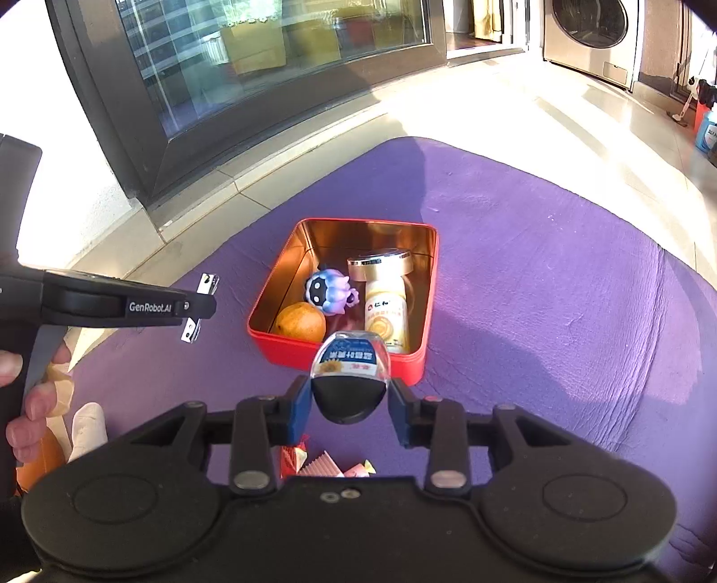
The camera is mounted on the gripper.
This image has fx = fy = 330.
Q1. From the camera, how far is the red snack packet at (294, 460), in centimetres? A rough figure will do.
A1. 28 centimetres

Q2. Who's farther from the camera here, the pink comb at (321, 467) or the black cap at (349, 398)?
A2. The pink comb

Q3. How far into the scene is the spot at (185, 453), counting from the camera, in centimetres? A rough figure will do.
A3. 6 centimetres

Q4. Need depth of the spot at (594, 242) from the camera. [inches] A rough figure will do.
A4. 16 inches

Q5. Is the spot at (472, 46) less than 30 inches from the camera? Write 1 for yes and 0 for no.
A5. 0

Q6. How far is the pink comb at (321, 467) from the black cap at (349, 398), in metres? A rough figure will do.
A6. 0.18 metres

